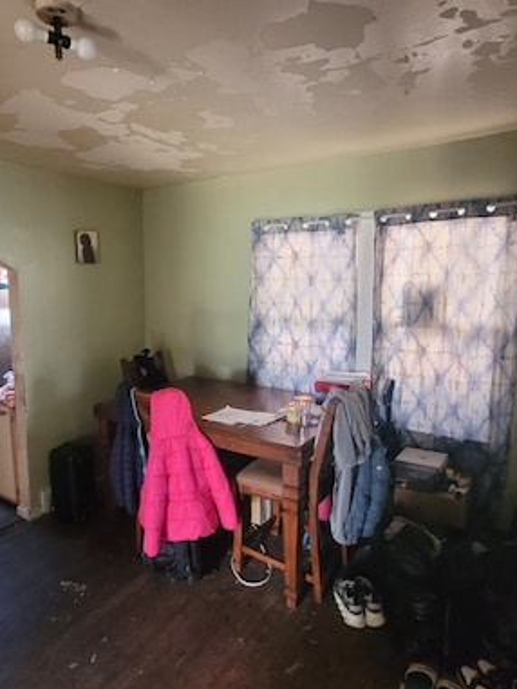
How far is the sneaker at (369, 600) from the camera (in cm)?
215.6
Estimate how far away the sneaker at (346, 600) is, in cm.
218.0
